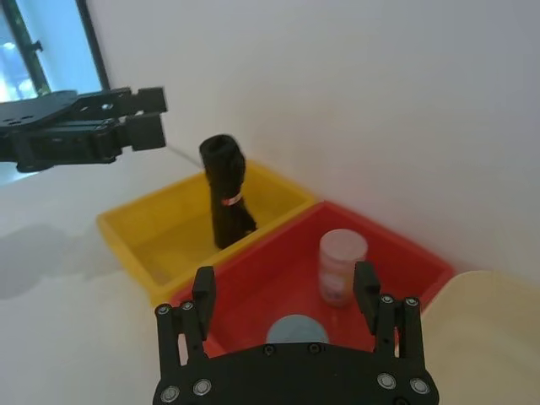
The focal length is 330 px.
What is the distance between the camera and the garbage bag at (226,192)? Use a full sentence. The distance from the camera to the garbage bag at (226,192) is 40.1cm.
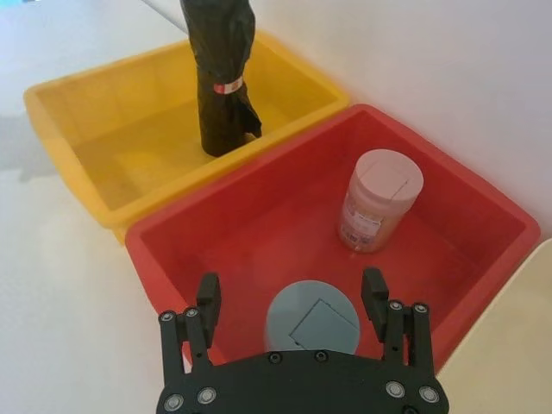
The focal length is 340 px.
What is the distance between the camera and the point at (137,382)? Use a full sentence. The distance from the camera to the point at (137,382) is 23.0cm.
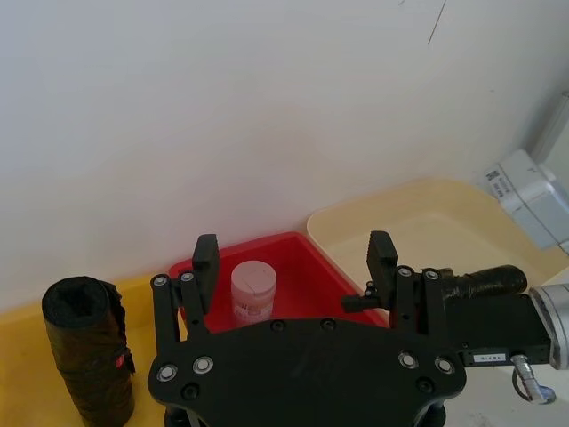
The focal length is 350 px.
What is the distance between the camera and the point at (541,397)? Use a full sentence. The distance from the camera to the point at (541,397) is 21.8cm.
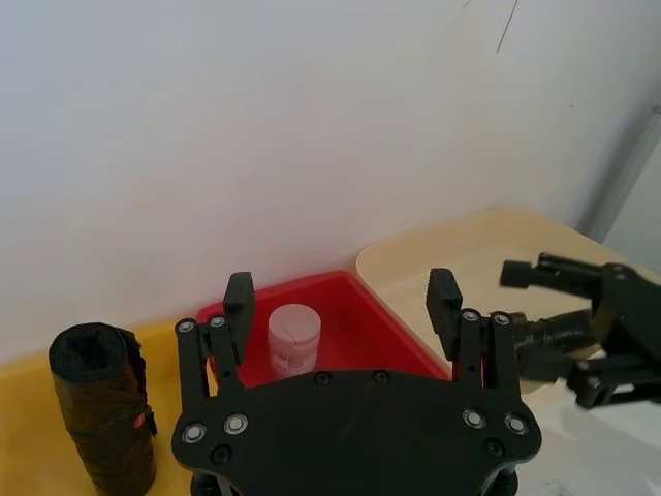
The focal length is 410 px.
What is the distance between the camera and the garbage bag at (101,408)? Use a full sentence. The distance from the camera to the garbage bag at (101,408) is 24.6cm.
